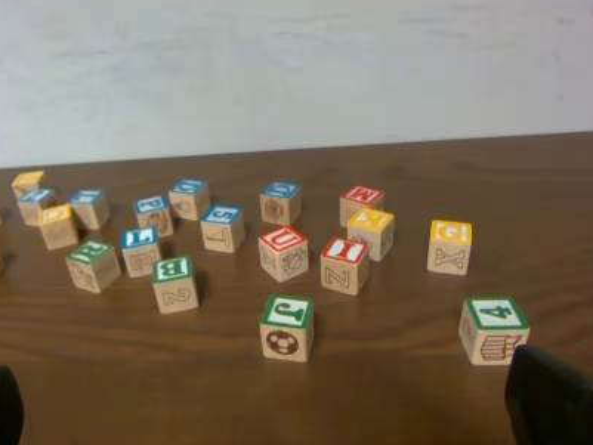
Estimate, in the real 3D scene, the distance from the point at (157, 380) to the point at (274, 173).
a. 31.0 cm
b. 15.5 cm
c. 62.0 cm
-> a
Estimate, in the real 3D scene, the distance from the point at (93, 160) to the point at (414, 21).
a. 89.2 cm
b. 43.5 cm
-> b
Estimate, in the real 3D scene, the distance from the point at (39, 64) to the point at (42, 145).
a. 5.2 cm
b. 10.9 cm
c. 2.5 cm
d. 22.9 cm
-> b
What depth does the camera see the point at (93, 160) at?
a. 62.6 cm
b. 133.4 cm
c. 91.4 cm
-> a
How much distance separates the camera from the point at (414, 21)?
a. 121.4 cm
b. 54.7 cm
c. 180.9 cm
d. 81.5 cm
-> b
Along the viewing direction, how far away is the point at (42, 145)?
a. 61.4 cm
b. 23.6 cm
c. 38.0 cm
-> a
Is the point at (39, 64) nearer than 25 cm to the camera or not?
a. No
b. Yes
-> a
